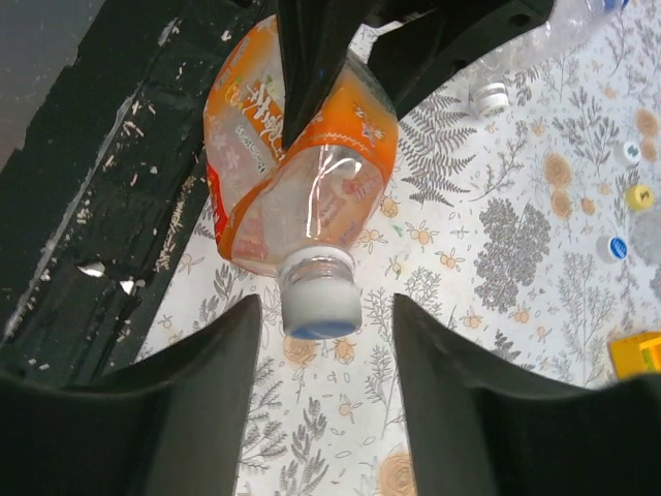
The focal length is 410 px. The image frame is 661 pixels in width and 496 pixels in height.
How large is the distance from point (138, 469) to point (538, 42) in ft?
1.71

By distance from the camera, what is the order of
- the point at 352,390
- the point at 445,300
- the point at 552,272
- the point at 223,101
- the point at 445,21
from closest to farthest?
the point at 445,21, the point at 223,101, the point at 352,390, the point at 445,300, the point at 552,272

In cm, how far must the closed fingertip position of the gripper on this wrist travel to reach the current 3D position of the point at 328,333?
1.2

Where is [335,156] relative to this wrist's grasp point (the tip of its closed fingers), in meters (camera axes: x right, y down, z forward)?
(0.003, -0.058, 0.014)

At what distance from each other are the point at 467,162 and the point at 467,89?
89 mm

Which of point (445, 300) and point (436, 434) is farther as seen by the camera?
point (445, 300)

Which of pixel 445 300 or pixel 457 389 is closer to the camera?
pixel 457 389

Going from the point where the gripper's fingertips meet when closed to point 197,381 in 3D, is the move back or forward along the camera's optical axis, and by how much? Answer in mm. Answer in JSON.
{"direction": "back", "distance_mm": 69}

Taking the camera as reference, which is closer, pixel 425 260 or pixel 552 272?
pixel 425 260

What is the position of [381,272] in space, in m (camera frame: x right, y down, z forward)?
(0.046, 0.018, 0.371)

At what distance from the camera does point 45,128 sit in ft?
1.03

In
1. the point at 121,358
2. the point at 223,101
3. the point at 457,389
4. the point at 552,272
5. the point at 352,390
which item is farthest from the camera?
the point at 552,272

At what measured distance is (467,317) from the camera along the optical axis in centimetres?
38.7

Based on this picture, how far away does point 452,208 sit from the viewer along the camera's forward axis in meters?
0.41

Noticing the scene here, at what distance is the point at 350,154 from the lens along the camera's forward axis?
166 mm

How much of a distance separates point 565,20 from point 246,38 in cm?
41.6

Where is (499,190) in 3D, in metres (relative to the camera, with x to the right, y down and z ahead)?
(0.179, -0.066, 0.430)

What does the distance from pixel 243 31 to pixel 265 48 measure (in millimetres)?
194

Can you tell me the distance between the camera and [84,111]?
32.4 centimetres

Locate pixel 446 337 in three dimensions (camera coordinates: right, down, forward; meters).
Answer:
(0.029, 0.021, 0.103)

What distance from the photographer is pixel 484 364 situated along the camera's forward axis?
8.6 cm

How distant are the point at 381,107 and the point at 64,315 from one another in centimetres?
26.8

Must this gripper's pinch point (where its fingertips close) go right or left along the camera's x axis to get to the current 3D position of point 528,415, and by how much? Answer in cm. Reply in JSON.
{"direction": "right", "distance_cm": 2.5}

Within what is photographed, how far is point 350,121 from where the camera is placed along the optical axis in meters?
0.17

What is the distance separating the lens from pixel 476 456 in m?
0.07

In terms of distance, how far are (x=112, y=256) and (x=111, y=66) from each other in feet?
0.53

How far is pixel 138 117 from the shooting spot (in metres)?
0.34
